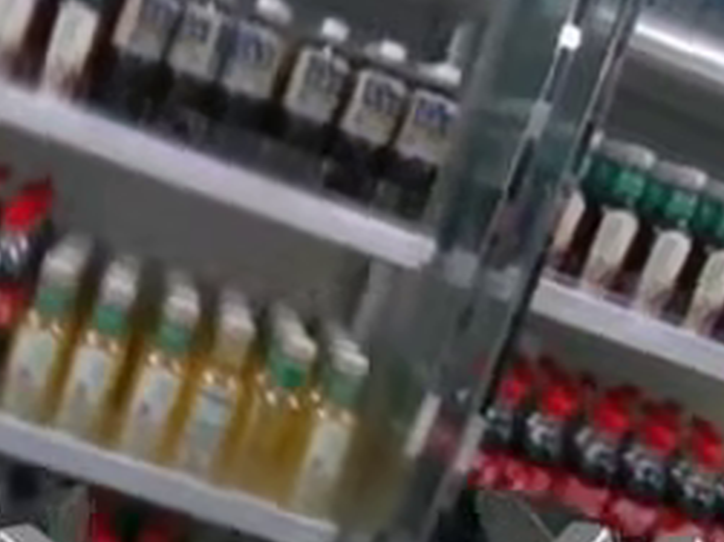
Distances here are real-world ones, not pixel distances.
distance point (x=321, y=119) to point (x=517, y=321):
32.8 centimetres
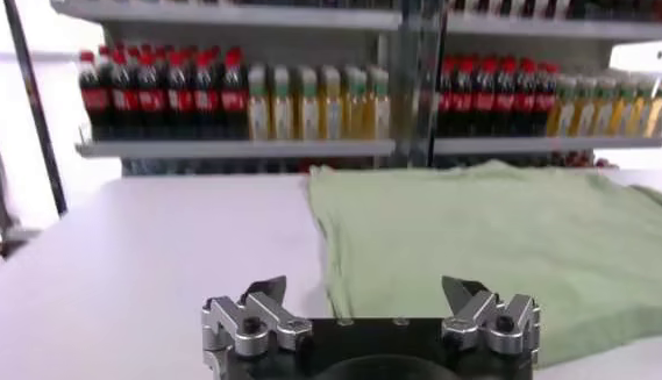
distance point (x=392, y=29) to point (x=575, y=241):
79.4 centimetres
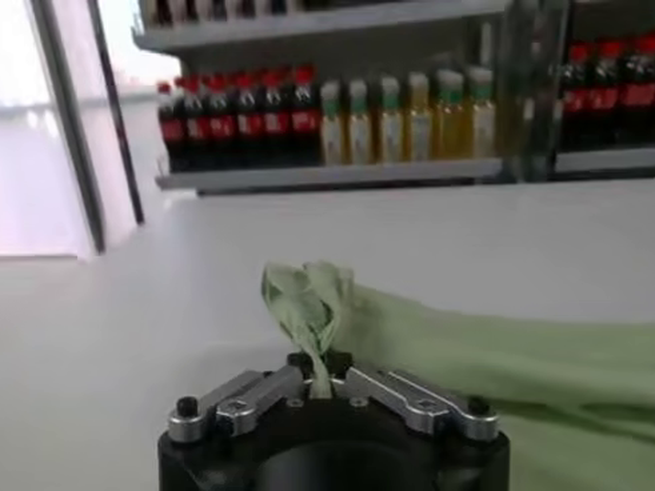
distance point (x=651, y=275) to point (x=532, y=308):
12.5 centimetres
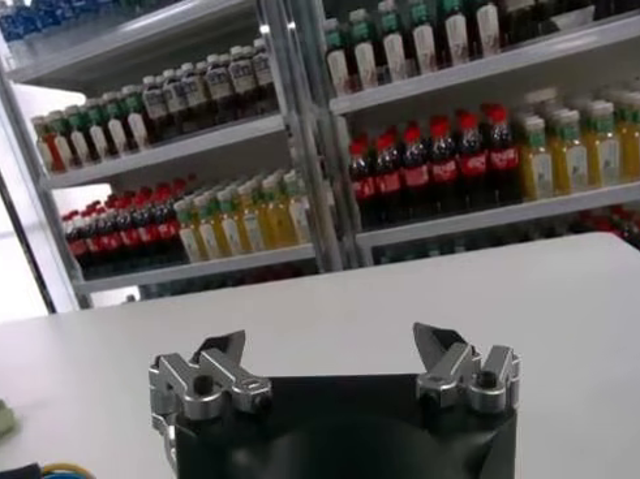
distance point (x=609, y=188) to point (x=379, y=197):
53.3 centimetres
